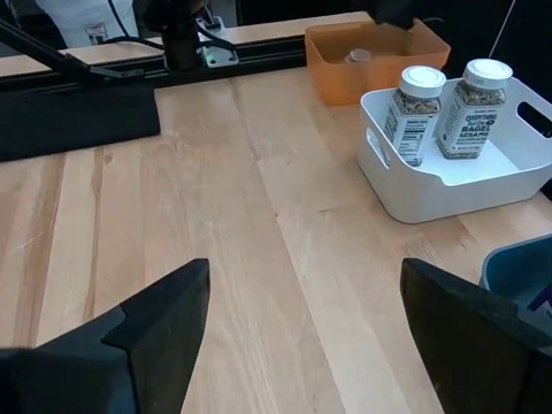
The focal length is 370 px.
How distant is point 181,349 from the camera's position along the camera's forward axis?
3.23 inches

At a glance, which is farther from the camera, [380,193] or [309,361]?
[380,193]

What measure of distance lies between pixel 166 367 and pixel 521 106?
1.650ft

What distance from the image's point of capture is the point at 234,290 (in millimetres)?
344

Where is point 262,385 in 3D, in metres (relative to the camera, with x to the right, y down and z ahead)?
(-0.010, 0.139, 0.288)

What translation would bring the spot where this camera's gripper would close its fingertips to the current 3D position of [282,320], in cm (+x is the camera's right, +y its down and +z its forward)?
(-0.4, 8.0, 21.5)

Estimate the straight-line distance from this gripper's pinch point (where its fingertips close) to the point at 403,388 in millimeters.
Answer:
232

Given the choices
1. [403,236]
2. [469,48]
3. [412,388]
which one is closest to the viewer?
[412,388]

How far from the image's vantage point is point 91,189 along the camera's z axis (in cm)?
43.4

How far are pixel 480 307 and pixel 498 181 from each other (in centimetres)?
34.9

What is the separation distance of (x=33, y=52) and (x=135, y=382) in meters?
0.591

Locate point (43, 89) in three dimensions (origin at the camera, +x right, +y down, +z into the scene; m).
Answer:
(-0.353, -0.179, 0.557)

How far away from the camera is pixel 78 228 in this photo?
39.5 cm

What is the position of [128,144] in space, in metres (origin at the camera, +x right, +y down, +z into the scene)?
(-0.195, -0.083, 0.489)

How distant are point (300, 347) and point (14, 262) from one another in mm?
294

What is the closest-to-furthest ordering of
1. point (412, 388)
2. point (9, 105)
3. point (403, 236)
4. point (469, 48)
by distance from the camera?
point (412, 388)
point (403, 236)
point (9, 105)
point (469, 48)

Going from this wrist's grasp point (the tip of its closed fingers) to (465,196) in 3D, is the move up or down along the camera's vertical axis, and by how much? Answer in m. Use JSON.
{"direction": "up", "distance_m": 0.030}

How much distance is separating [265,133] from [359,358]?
12.11 inches

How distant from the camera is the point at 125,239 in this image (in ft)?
1.259

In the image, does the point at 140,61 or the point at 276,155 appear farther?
the point at 140,61

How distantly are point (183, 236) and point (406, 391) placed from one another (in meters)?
0.247

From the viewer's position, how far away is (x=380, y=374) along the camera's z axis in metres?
0.293

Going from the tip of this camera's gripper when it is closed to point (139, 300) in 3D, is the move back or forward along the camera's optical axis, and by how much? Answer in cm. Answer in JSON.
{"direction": "back", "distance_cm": 3.3}

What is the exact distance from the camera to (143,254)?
1.219 ft

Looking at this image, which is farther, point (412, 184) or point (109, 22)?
point (109, 22)

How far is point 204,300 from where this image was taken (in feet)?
0.325

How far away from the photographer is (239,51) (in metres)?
0.623
